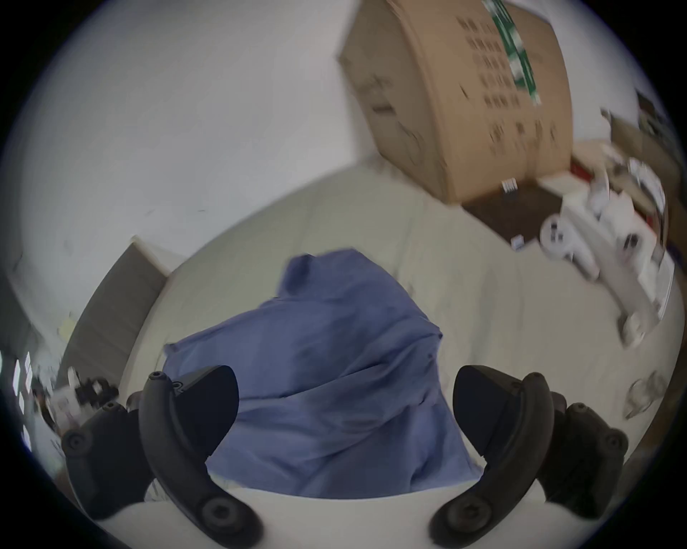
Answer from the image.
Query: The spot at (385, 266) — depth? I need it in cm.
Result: 35.2
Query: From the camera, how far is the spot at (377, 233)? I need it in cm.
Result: 42.1
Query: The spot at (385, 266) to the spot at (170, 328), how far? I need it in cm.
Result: 74.3
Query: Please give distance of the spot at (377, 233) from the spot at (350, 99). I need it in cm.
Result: 70.3
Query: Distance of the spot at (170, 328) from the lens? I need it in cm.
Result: 53.6
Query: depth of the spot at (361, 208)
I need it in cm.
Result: 52.0
